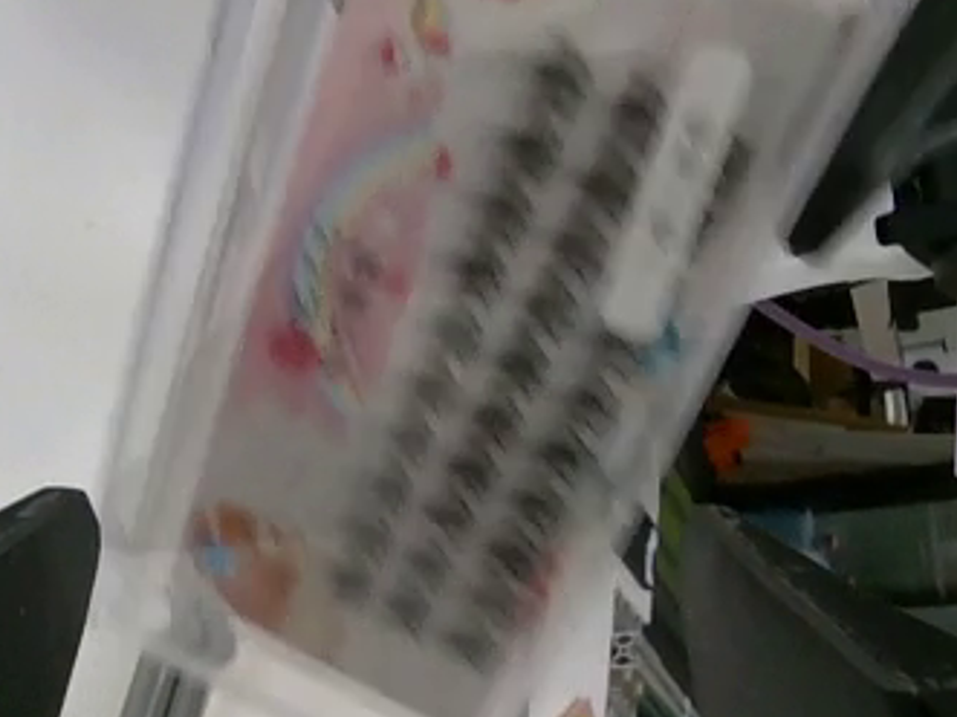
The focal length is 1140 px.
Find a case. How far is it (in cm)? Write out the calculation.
Location: (530, 88)
Endpoints: (188, 139), (697, 394)
Size in the image = √((697 - 188)² + (394 - 139)²) = 569 px
Actual size ≈ 6.5 cm
Depth = focal length × actual size / size in the image = 1140 × 6.5 / 569 = 13.0 cm
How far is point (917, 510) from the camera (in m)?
4.63
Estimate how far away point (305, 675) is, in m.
0.16
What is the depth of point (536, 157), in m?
0.12
